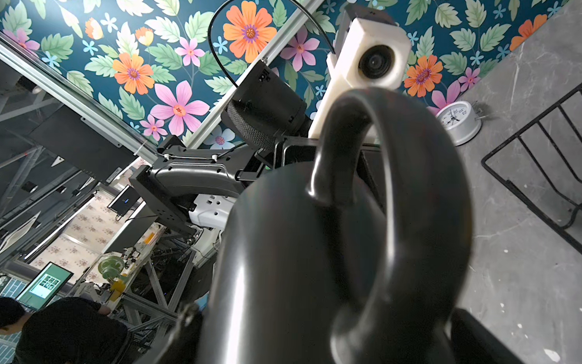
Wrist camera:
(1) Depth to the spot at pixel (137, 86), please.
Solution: 692 mm
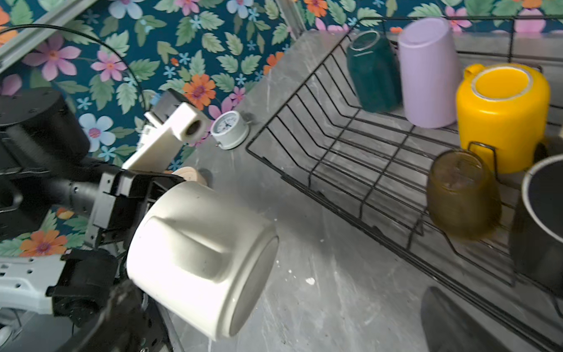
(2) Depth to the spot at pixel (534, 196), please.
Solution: 223 mm
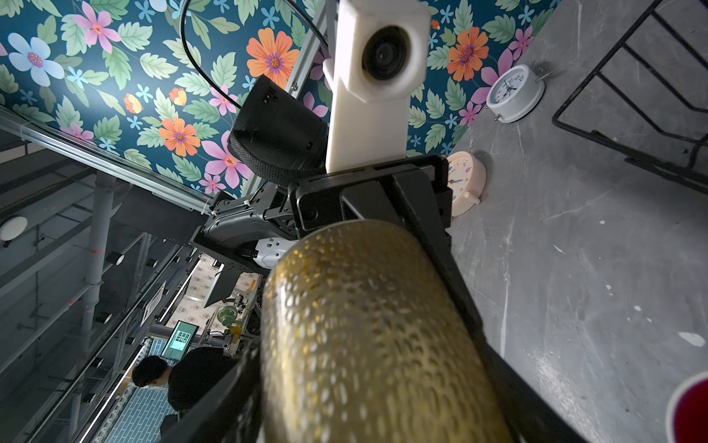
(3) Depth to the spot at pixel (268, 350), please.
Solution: 67 mm
